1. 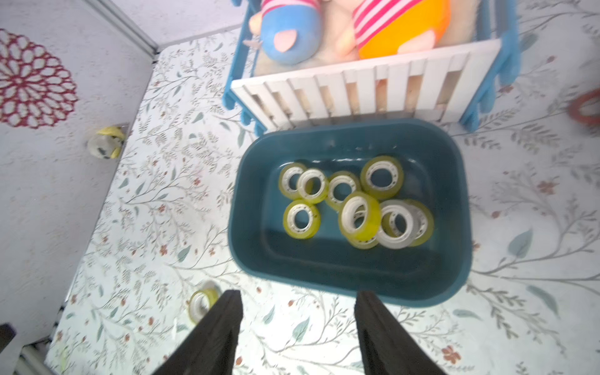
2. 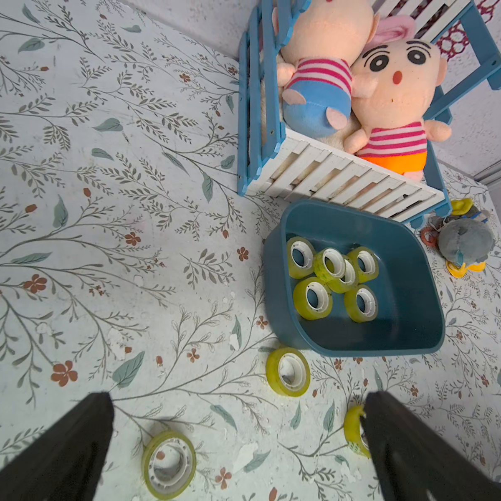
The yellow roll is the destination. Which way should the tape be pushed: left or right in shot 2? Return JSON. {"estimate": "right"}
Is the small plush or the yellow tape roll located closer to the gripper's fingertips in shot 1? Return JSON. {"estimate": "yellow tape roll"}
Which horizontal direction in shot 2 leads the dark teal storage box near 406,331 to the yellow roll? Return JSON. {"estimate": "left"}
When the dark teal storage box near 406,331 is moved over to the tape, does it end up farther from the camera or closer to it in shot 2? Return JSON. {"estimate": "closer"}
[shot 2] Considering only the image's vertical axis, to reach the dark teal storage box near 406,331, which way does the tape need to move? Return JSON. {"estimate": "up"}
